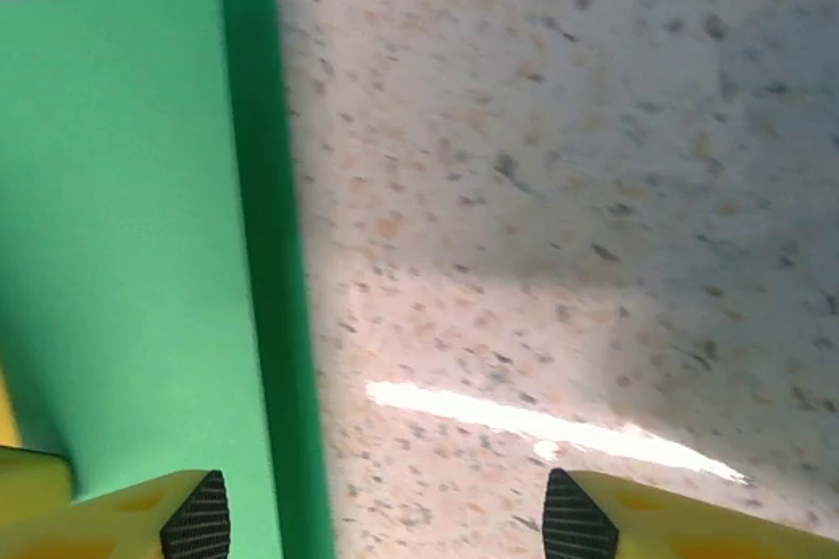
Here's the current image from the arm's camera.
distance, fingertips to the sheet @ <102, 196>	82mm
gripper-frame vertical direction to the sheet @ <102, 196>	up
